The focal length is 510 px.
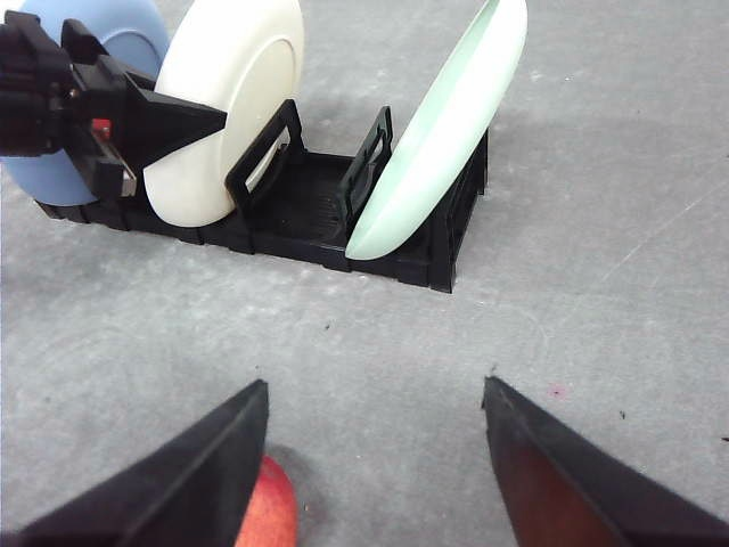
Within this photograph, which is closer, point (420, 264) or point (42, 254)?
point (420, 264)

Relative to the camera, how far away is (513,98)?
0.500m

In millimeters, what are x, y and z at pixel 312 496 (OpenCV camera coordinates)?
(-35, 127, 293)

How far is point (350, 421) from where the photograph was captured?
0.318 meters

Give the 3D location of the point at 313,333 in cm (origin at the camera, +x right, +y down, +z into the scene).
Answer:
(-4.3, 4.3, 36.2)

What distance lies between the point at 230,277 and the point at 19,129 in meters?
0.177

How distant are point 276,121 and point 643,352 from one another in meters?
0.309

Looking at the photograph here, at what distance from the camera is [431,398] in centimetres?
31.9

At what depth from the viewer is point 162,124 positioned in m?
0.297

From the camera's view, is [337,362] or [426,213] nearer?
[426,213]

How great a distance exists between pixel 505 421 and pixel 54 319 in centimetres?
41.0

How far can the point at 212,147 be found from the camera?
329 millimetres

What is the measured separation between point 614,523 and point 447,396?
0.252 metres

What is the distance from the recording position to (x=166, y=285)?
1.357 feet

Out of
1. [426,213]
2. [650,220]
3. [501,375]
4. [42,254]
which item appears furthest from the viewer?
[42,254]

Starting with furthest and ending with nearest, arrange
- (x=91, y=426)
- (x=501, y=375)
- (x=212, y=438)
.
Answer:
(x=91, y=426) → (x=501, y=375) → (x=212, y=438)

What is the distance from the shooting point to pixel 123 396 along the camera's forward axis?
1.159 ft

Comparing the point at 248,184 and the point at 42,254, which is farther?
the point at 42,254

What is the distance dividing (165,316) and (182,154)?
0.138 metres

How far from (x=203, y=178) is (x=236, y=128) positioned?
0.134ft

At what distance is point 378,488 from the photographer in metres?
0.290

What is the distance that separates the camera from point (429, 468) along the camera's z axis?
0.292 meters

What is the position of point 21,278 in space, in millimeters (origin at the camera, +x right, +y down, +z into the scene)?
(-303, 6, 443)
